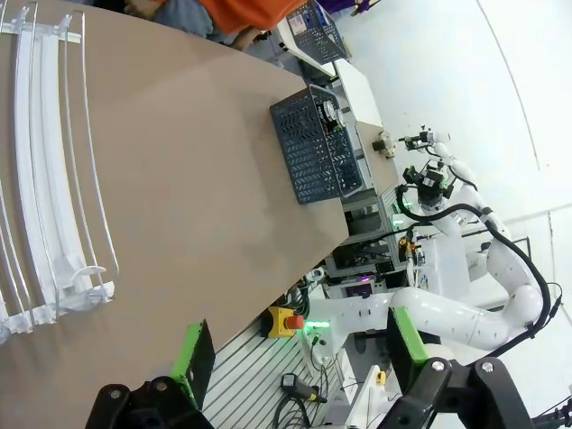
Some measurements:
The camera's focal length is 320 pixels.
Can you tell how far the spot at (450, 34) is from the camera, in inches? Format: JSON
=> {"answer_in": 135.6}
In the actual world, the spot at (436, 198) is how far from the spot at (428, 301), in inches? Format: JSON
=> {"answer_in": 12.1}
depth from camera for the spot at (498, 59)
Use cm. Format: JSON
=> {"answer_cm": 322.8}
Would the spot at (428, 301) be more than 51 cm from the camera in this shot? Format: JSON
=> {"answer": true}
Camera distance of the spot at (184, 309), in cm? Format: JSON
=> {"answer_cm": 45.7}
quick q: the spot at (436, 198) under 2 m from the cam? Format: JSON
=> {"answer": true}
